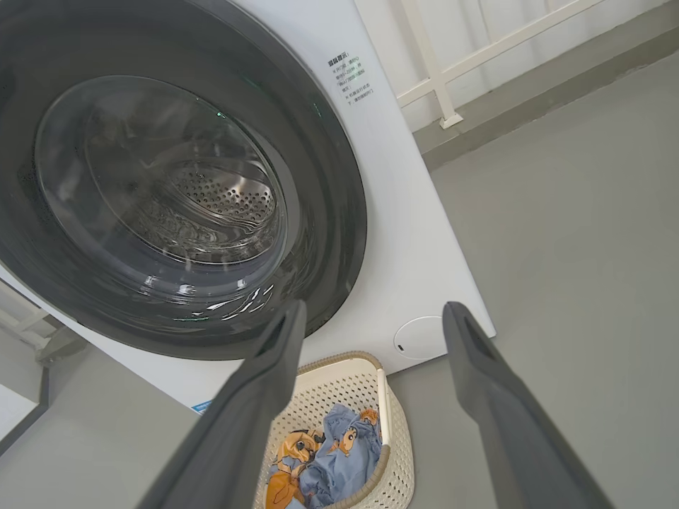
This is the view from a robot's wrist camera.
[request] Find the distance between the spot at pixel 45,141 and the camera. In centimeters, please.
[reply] Somewhere near 39.4 centimeters.
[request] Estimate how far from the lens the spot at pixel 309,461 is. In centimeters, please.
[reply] Roughly 54.6 centimeters from the viewpoint.
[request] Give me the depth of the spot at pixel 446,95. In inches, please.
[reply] Around 43.7 inches.
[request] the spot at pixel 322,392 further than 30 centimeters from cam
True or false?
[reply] True.
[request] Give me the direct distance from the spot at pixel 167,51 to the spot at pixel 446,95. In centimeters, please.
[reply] roughly 100.3 centimeters
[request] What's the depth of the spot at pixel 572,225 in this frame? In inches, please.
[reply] 26.1 inches from the camera.
